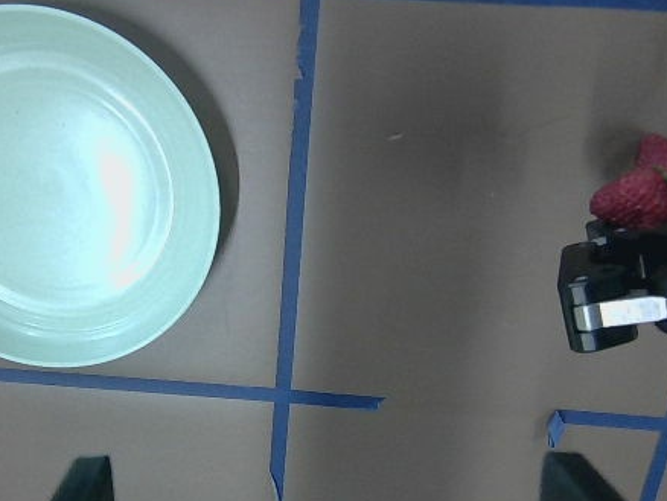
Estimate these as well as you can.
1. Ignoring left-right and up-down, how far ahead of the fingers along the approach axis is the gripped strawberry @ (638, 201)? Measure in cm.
16.2 cm
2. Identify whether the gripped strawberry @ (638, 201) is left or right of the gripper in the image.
right
